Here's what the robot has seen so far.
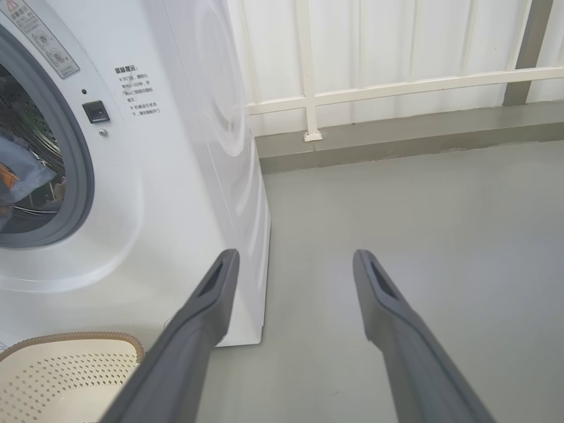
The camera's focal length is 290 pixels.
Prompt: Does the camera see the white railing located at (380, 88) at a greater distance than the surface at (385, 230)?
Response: Yes

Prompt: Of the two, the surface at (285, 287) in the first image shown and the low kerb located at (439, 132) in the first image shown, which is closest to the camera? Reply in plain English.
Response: The surface at (285, 287) in the first image shown, by the look of it.

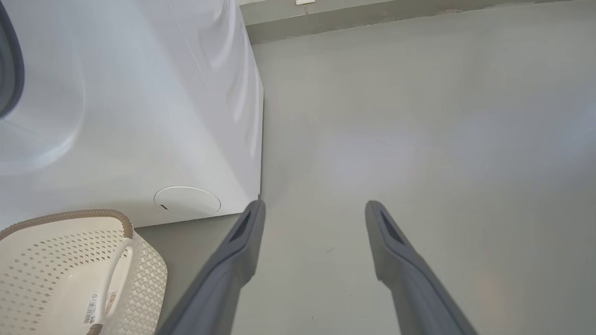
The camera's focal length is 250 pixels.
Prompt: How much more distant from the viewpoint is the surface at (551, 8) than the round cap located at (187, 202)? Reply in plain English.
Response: 13.7 inches, approximately.

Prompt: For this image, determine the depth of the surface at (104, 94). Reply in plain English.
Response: 10.5 inches, roughly.

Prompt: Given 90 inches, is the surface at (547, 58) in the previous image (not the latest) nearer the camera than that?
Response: Yes

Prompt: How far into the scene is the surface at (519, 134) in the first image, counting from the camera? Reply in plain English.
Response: About 39.3 inches.

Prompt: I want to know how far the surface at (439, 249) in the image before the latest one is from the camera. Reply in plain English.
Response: 26.1 inches.

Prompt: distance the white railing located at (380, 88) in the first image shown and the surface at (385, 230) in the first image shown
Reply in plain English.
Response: Straight line: 22.0 inches.

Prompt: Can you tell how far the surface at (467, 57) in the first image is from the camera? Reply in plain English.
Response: Looks like 38.5 inches.

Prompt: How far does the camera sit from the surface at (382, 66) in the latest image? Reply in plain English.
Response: Depth: 28.4 inches.

